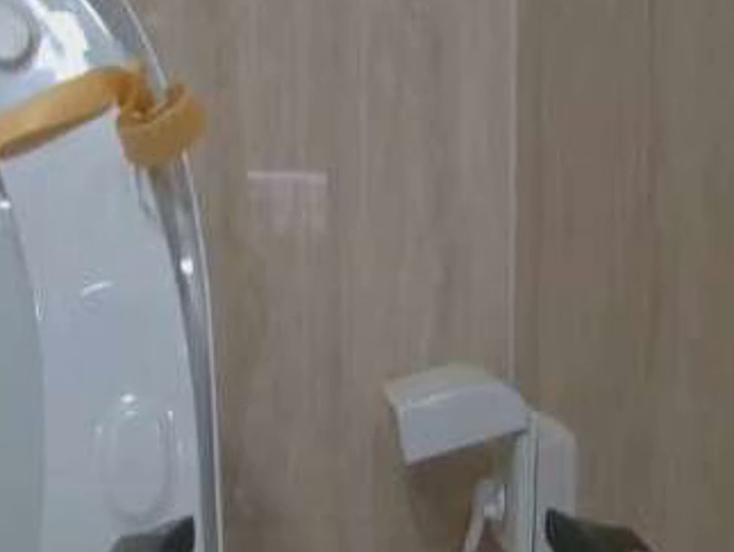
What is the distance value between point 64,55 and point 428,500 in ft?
1.650

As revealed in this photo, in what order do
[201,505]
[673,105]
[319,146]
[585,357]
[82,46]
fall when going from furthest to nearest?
1. [319,146]
2. [585,357]
3. [673,105]
4. [82,46]
5. [201,505]

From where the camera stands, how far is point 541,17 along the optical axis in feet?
2.371

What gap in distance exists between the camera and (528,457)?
65.5 cm

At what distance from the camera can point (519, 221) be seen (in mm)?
782

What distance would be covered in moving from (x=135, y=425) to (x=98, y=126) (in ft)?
0.427

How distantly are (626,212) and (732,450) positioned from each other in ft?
0.555

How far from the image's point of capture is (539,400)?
728mm

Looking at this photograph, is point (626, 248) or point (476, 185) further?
point (476, 185)

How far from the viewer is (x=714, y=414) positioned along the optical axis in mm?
451

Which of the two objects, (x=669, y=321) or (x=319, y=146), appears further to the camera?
(x=319, y=146)

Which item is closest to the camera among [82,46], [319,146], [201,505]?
[201,505]

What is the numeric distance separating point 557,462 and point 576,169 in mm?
193

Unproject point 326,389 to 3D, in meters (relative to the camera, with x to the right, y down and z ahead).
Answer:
(-0.043, 0.088, 0.761)

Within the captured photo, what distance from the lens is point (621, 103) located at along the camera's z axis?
567 mm

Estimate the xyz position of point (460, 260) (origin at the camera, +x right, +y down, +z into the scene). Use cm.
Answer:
(9.9, -1.3, 79.6)

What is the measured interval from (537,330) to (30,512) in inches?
18.99

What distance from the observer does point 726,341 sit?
442 mm

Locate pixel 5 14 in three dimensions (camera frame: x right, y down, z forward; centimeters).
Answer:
(-21.0, -11.4, 42.2)

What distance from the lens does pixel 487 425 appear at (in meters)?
0.640

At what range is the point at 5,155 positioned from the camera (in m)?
0.402

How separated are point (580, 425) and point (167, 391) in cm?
39.0
